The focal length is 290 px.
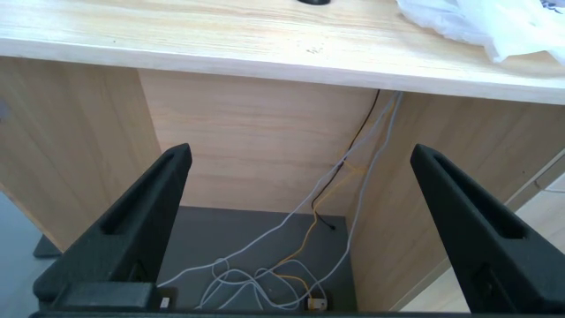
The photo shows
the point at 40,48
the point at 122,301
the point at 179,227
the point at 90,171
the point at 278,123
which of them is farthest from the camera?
the point at 179,227

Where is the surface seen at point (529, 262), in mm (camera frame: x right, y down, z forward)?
(64, 25, 76)

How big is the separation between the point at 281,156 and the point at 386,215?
383 mm

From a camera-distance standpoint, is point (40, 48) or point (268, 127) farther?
point (268, 127)

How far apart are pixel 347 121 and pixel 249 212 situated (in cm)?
57.8

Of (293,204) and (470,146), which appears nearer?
(470,146)

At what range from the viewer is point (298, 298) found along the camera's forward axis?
3.388 ft

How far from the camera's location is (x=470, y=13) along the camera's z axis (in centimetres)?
30.8

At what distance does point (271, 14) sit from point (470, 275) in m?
0.346

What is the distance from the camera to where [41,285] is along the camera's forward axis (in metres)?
0.067

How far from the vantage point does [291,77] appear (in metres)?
0.302

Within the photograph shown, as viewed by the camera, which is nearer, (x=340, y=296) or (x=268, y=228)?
(x=340, y=296)

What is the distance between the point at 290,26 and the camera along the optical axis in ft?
1.103

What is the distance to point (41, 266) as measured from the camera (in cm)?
99.0

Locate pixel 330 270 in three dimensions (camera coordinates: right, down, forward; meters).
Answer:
(0.187, 0.390, 1.096)

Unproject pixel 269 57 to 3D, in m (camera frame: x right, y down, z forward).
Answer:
(-0.011, -0.110, 0.295)

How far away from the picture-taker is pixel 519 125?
0.426 meters

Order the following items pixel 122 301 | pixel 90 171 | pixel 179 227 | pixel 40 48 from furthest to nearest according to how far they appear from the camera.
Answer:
pixel 179 227
pixel 90 171
pixel 40 48
pixel 122 301

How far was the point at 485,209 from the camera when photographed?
99 millimetres

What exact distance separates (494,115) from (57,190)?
787mm

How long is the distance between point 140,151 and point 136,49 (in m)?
0.620

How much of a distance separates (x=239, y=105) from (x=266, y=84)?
10.6cm

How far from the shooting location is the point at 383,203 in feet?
2.893
